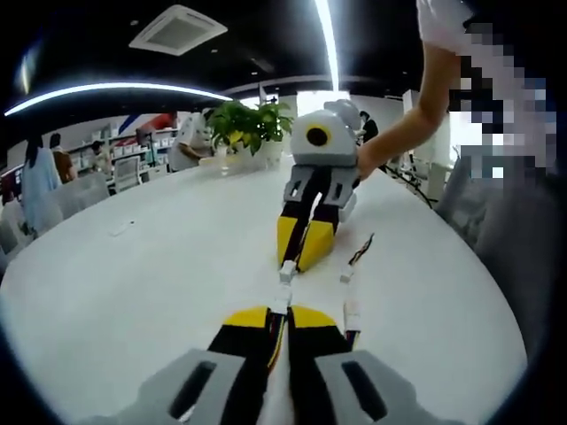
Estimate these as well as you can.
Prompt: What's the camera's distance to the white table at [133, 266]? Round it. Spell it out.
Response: seven inches

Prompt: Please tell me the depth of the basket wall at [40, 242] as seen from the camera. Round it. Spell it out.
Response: can't see any basket wall

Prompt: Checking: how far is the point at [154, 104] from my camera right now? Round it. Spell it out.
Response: one hundred forty-six inches

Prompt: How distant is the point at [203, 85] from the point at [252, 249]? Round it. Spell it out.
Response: two hundred twenty-eight inches

